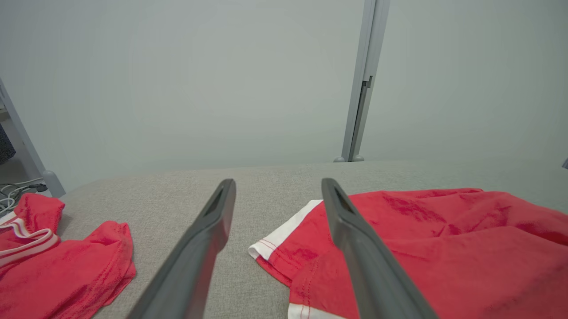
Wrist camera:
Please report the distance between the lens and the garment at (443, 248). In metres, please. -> 0.196 metres.
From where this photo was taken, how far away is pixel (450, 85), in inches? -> The depth is 26.9 inches.
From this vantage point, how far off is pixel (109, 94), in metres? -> That's 0.585 metres.
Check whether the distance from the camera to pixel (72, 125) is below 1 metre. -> Yep
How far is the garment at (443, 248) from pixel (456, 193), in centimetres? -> About 11.4 centimetres, straight-line.
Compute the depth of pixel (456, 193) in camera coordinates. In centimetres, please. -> Somewhere near 27.2 centimetres.
